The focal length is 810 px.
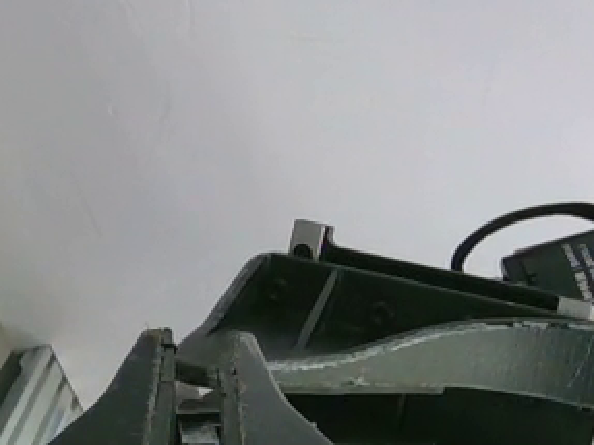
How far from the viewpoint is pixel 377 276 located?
0.231m

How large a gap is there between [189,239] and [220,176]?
0.238 feet

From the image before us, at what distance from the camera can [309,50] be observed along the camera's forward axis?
71.1 centimetres

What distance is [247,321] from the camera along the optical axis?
213 mm

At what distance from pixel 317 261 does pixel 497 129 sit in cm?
54.5

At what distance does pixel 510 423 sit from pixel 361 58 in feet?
1.737

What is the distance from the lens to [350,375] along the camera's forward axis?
0.634 ft

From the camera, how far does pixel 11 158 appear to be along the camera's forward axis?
74.5cm

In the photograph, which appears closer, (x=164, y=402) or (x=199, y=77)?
(x=164, y=402)

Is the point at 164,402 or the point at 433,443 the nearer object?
the point at 164,402

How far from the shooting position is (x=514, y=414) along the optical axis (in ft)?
0.735

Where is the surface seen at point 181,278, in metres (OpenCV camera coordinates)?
(-0.117, 0.056, 0.803)

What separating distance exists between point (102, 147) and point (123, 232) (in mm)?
89

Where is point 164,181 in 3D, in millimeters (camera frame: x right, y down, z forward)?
(-126, -39, 758)

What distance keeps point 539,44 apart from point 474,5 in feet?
0.214

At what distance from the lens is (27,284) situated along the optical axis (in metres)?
0.804

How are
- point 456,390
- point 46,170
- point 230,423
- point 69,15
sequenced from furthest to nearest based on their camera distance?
point 46,170 > point 69,15 > point 456,390 > point 230,423

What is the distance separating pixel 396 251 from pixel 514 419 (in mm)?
571

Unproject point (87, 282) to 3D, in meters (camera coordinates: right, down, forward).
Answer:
(-0.213, 0.061, 0.804)

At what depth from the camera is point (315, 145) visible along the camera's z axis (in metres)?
0.748

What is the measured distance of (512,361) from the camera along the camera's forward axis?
8.56 inches

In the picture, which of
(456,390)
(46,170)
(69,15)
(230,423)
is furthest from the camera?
(46,170)

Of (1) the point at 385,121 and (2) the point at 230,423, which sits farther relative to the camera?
(1) the point at 385,121
